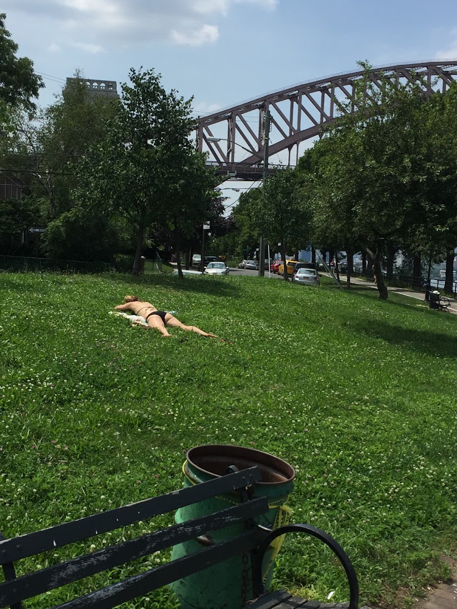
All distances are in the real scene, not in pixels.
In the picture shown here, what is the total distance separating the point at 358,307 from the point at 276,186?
2048cm

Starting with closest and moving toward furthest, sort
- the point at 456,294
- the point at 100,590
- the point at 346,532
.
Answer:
the point at 100,590 → the point at 346,532 → the point at 456,294

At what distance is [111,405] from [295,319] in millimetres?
11496

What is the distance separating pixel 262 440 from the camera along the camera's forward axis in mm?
7727

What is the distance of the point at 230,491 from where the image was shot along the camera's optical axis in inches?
155

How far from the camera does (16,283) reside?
17645mm

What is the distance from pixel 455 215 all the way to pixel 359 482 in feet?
42.5

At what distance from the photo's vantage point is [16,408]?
758 centimetres

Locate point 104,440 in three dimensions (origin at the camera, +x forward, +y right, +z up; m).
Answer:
(7.00, -1.20, -1.32)

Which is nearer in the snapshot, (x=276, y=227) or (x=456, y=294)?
(x=276, y=227)

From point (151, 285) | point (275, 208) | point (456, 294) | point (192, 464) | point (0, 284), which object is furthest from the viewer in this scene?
point (456, 294)

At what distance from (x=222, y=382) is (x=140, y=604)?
6.06 meters

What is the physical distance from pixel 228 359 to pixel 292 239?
1388 inches

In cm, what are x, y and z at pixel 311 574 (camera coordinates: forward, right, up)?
(485, 56, -181)

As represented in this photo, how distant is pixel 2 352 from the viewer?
9.58 meters

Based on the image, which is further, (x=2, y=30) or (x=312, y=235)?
(x=2, y=30)

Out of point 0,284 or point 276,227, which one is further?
point 276,227

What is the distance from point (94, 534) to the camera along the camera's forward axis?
311 cm

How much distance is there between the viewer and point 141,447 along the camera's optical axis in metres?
7.02

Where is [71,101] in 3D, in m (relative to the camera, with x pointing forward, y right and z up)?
(52.05, -11.08, 14.33)

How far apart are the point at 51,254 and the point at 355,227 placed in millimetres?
20356

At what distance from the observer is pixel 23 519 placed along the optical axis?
5074 millimetres

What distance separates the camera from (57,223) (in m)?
36.8
